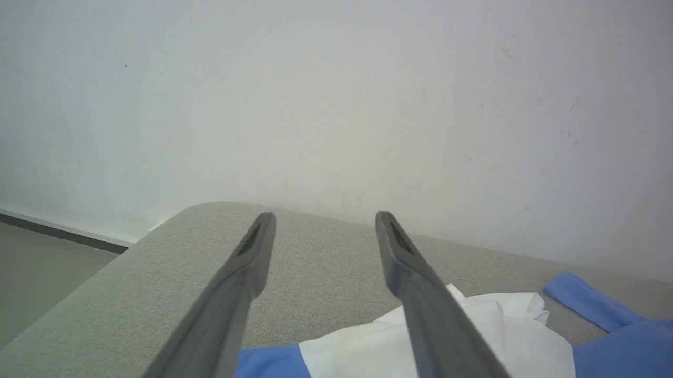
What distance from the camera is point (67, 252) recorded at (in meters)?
0.83

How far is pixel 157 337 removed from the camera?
9.40 inches

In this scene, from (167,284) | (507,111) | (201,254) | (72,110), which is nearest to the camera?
(167,284)

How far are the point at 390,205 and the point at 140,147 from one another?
25.65 inches

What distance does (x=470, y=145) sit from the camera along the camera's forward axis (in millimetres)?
514

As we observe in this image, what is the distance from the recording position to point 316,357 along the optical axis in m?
0.19

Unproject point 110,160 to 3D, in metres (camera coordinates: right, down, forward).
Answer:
(-0.617, -0.067, 0.694)

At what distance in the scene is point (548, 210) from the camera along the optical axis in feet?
1.78

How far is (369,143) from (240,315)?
1.657ft

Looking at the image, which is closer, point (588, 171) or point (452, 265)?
point (452, 265)

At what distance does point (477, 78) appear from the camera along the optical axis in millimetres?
462

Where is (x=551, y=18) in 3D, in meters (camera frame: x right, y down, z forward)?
(0.361, -0.276, 0.402)

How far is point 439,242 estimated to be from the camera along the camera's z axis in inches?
17.96

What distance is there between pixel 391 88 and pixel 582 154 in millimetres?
396

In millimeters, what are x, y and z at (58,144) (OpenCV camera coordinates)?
(-789, -117, 703)

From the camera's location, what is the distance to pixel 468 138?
20.06 inches

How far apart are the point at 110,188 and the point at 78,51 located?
0.37 metres

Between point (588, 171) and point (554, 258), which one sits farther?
point (554, 258)

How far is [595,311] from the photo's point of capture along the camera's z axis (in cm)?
31.8

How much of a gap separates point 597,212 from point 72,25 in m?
1.24

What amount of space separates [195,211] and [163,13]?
0.41 m

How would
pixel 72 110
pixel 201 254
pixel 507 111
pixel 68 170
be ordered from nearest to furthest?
pixel 201 254, pixel 507 111, pixel 72 110, pixel 68 170

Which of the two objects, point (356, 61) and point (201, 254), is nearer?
point (201, 254)
